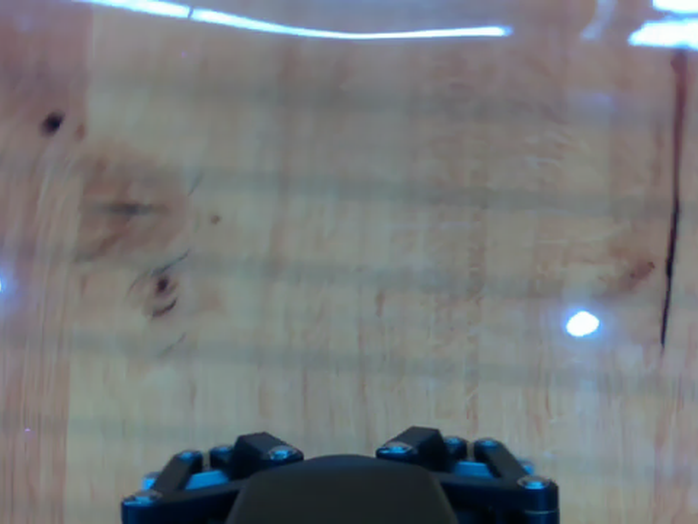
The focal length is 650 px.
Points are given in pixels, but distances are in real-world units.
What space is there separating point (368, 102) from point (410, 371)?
0.13 m

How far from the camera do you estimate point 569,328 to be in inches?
11.84

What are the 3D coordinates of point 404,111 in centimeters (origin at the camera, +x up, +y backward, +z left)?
(6.9, -30.1, -2.6)

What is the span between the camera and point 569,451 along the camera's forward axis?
303 millimetres

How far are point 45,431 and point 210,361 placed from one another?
0.09 metres

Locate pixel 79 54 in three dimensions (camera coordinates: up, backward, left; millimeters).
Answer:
(97, -309, 126)

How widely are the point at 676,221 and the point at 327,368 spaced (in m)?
0.17

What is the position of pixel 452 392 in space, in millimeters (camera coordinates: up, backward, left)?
(-61, -305, -48)

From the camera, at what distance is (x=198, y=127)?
1.007 ft

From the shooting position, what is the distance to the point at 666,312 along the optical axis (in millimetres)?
298

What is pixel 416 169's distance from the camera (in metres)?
0.30

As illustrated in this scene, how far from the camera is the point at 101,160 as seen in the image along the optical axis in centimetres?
31.0

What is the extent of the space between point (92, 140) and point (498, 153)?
18.9cm

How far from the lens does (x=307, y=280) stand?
0.31m

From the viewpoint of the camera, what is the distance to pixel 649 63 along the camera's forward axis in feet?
0.97

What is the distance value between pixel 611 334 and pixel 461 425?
0.08 metres

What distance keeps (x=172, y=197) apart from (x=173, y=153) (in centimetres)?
2.0

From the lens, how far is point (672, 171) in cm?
29.6
